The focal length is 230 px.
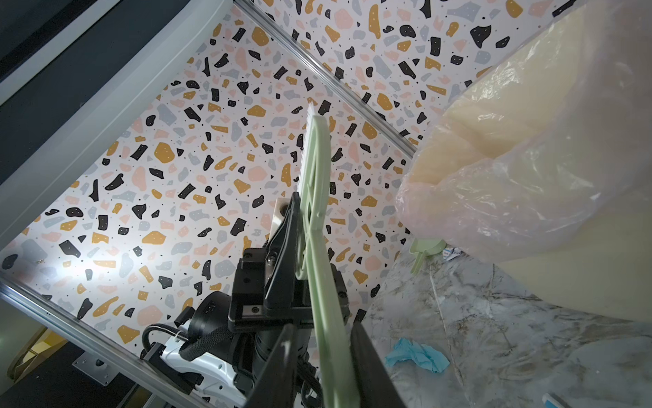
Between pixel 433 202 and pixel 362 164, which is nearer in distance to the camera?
pixel 433 202

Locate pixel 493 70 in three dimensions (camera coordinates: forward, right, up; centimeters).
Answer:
(32.4, 23.2, 17.3)

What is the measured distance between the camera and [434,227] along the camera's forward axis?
0.28 meters

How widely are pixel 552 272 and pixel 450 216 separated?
135 millimetres

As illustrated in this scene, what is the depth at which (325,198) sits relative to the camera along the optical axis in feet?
0.39

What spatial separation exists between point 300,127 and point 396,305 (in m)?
0.62

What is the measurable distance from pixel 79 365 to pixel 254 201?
65.8cm

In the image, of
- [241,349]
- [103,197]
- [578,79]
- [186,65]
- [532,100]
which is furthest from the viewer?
[186,65]

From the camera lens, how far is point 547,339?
324 mm

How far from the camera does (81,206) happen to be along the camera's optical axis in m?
0.68

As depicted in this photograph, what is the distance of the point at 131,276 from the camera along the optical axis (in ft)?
2.26

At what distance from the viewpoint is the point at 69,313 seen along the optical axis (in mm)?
648

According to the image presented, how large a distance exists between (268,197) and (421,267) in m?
0.51

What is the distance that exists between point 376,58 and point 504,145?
18.80 inches

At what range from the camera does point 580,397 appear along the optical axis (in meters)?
0.27

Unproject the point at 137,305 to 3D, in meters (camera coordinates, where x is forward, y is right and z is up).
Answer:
(0.685, -0.561, -0.281)

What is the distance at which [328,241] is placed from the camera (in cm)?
81.7

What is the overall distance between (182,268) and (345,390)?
0.80m

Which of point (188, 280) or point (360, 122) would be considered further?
point (360, 122)

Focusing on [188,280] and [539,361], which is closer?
[539,361]

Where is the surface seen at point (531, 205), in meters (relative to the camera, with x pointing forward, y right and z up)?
(0.176, 0.153, -0.001)

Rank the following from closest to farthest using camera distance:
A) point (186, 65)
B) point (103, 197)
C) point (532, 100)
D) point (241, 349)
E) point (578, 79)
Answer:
point (578, 79)
point (241, 349)
point (532, 100)
point (103, 197)
point (186, 65)

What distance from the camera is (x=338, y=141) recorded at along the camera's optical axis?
33.82 inches
